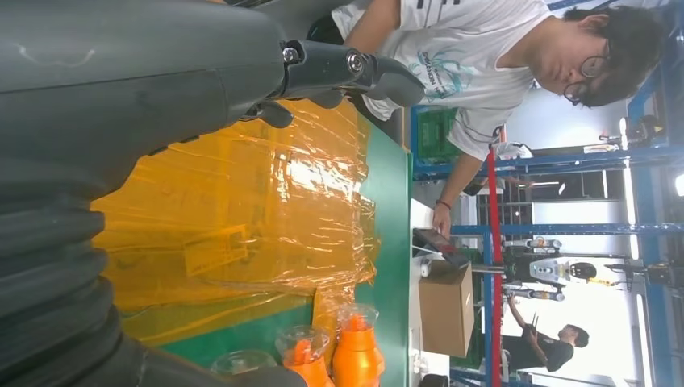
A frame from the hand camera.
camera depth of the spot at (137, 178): 26 cm.
